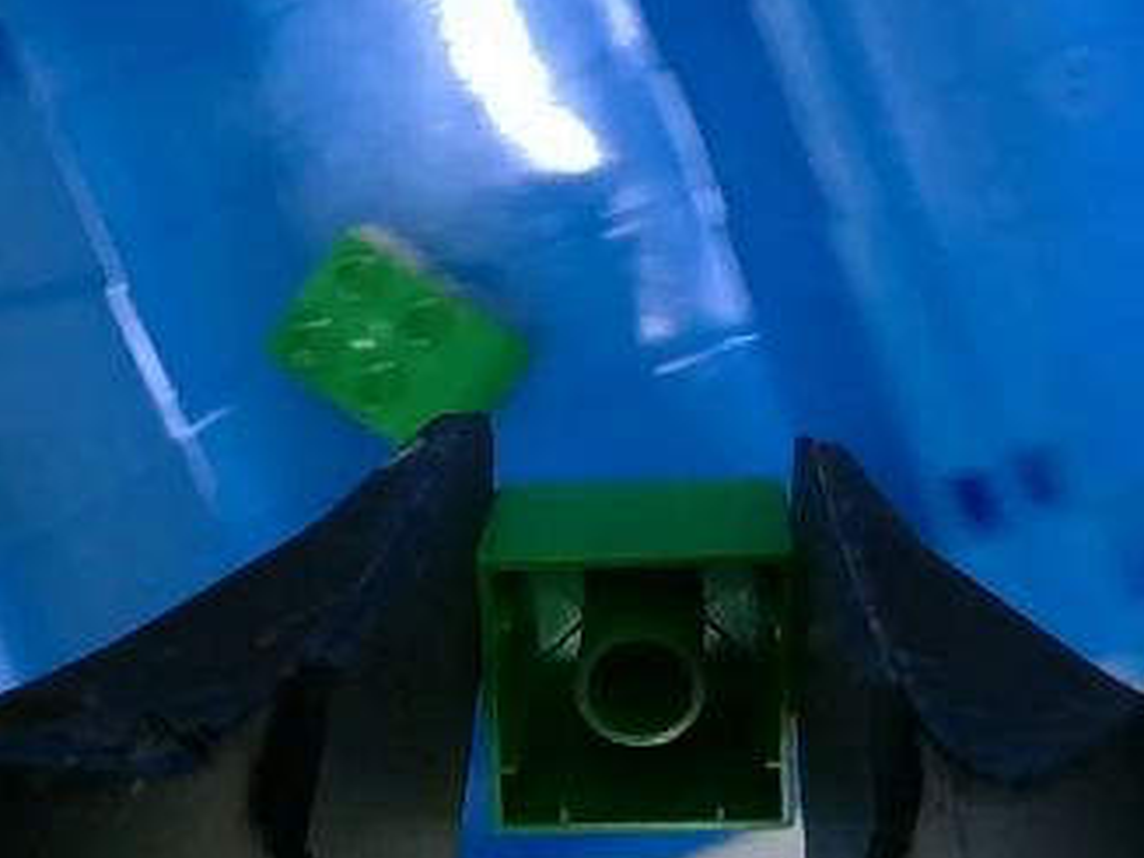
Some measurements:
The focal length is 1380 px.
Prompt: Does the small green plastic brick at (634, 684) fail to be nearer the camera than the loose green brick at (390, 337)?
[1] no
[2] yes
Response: 1

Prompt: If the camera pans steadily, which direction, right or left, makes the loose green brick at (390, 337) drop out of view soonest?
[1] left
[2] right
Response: 2

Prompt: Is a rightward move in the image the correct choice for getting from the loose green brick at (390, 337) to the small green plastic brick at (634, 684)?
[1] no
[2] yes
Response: 2

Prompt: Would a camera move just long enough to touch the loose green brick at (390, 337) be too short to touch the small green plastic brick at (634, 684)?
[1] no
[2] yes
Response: 1

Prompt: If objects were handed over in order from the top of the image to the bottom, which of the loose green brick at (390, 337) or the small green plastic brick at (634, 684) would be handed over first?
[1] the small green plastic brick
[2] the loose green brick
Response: 2

